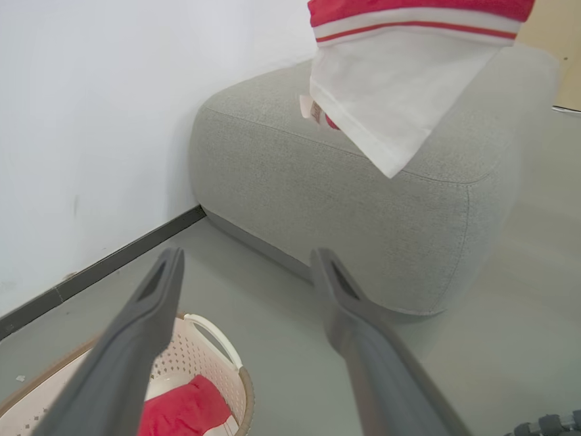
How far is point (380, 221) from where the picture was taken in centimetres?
45.4

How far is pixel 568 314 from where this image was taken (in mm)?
697

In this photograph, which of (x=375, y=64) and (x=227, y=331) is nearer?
(x=375, y=64)

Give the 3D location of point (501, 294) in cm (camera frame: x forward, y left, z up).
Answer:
(73.1, -44.8, -16.3)

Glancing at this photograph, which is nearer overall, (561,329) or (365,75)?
(365,75)

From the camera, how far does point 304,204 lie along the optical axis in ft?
1.711

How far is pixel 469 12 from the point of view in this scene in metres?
0.198

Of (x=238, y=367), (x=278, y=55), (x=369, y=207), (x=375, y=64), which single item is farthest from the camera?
(x=278, y=55)

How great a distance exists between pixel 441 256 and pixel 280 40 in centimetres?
65.6

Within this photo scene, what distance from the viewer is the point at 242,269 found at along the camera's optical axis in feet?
2.396

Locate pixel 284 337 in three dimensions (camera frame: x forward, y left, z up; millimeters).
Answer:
(602, 11, -221)

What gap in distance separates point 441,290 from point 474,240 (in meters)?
0.086

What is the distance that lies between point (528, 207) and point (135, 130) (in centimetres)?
109.5

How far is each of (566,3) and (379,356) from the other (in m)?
2.240

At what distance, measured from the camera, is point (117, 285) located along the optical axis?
0.669 meters

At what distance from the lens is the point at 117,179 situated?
615 mm

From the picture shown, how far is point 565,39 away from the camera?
5.369ft
